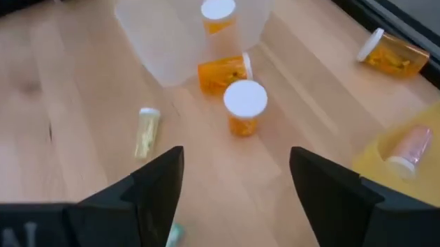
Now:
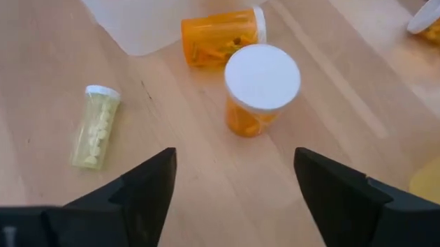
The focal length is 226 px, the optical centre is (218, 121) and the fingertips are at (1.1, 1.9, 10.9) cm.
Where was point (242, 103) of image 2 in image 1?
[234, 114]
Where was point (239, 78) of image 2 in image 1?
[232, 100]
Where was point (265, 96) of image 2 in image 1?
[247, 110]
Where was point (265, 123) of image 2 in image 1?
[250, 126]
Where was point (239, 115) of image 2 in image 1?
[235, 122]
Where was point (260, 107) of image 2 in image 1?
[245, 116]
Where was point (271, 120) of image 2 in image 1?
[253, 124]
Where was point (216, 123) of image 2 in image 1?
[223, 129]
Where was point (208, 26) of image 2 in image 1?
[215, 67]
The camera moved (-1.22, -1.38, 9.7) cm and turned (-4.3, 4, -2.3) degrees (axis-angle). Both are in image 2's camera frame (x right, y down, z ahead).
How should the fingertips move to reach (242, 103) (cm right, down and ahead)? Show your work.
Same point in image 1: (234, 114)
Lens distortion: small
Corrected for the turn = (234, 114) rotated by (4.3, -4, 2.3) degrees = (219, 97)
Shift in x = 219 - 242 = -23 px
Pixels from centre = 219 - 218 = 1 px
Depth = (focal length * move right - pixels from centre * move ahead) / shift = (226 * (-1.22) - 1 * 9.7) / (-23) = (-275.72 - 9.7) / (-23) = -285.42 / (-23) = 12.4 cm
Right of the camera = (x - centre x) * depth / focal length = (242 - 218) * 12.4 / 226 = 1.3 cm
Down from the camera = (y - centre y) * depth / focal length = (103 - 121) * 12.4 / 226 = -1.0 cm
From the fingertips = (right, down, depth) - fingertips = (1.3, -1.0, 12.4) - (1.1, 1.9, 10.9) = (0.2, -2.9, 1.5) cm
Is that point where the fingertips would close? no
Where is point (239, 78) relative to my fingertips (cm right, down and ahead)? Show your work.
Same point in image 1: (232, 100)
Lens distortion: small
Corrected for the turn = (232, 100) rotated by (4.3, -4, 2.3) degrees = (217, 83)
Shift in x = 217 - 239 = -22 px
Pixels from centre = 217 - 218 = -1 px
Depth = (focal length * move right - pixels from centre * move ahead) / shift = (226 * (-1.22) - (-1) * 9.7) / (-22) = (-275.72 - (-9.7)) / (-22) = -266.02 / (-22) = 12.1 cm
Right of the camera = (x - centre x) * depth / focal length = (239 - 218) * 12.1 / 226 = 1.1 cm
Down from the camera = (y - centre y) * depth / focal length = (78 - 121) * 12.1 / 226 = -2.3 cm
From the fingertips = (right, down, depth) - fingertips = (1.1, -2.3, 12.1) - (1.1, 1.9, 10.9) = (0.0, -4.2, 1.2) cm
Is that point where the fingertips would close? no
